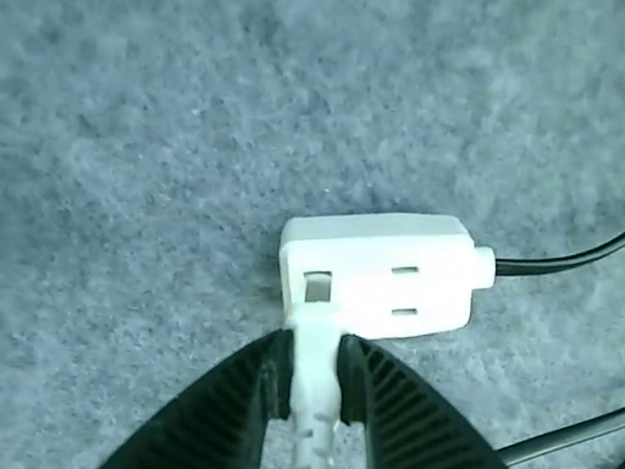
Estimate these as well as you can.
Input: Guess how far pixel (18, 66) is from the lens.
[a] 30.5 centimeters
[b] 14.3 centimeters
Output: [b]
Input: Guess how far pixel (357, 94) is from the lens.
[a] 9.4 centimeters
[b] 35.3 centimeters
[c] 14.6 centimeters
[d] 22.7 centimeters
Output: [c]
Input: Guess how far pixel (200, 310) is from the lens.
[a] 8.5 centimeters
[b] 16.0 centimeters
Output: [b]
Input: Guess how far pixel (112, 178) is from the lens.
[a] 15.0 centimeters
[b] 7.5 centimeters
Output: [a]
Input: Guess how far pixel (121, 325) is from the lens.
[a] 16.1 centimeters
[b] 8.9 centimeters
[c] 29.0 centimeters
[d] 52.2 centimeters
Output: [a]
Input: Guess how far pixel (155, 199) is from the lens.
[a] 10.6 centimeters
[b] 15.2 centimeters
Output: [b]
